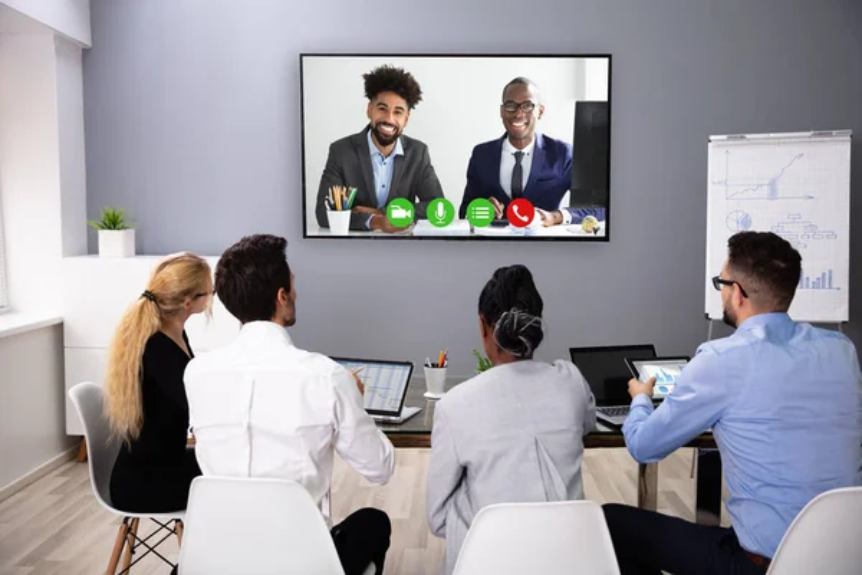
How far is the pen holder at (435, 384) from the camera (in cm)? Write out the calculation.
Edge pixels: (435, 367), (435, 398)
True span ≈ 10.9 cm
Span in pixels = 398 - 367 = 31 px
Focal length ≈ 830 px
Distance from the camera = focal length * true span / span in pixels = 830 * 10.9 / 31 = 291.8 cm
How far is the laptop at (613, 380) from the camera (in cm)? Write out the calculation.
Edge pixels: (569, 355), (656, 355)
True span ≈ 29.9 cm
Span in pixels = 656 - 569 = 87 px
Distance from the camera = focal length * true span / span in pixels = 830 * 29.9 / 87 = 285.3 cm
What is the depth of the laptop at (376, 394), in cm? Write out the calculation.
Edge pixels: (336, 362), (412, 362)
True span ≈ 24.7 cm
Span in pixels = 412 - 336 = 76 px
Distance from the camera = focal length * true span / span in pixels = 830 * 24.7 / 76 = 269.8 cm
